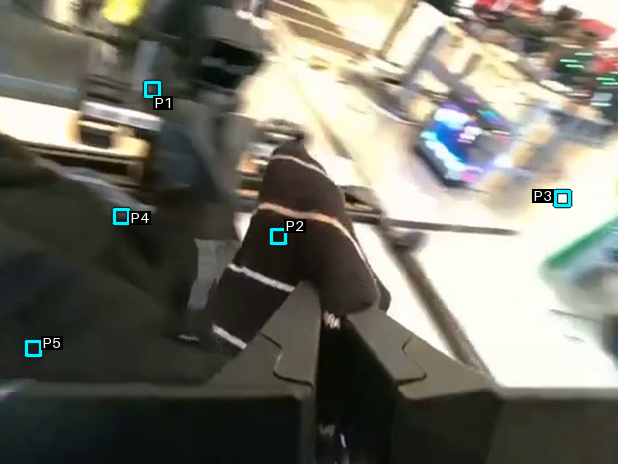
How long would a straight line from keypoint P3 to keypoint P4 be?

approximately 436.5cm

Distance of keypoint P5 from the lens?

approximately 25.0cm

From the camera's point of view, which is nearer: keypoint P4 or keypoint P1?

keypoint P1

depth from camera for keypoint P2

approximately 11.7cm

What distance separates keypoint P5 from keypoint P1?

approximately 19.0cm

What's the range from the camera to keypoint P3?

approximately 395.4cm

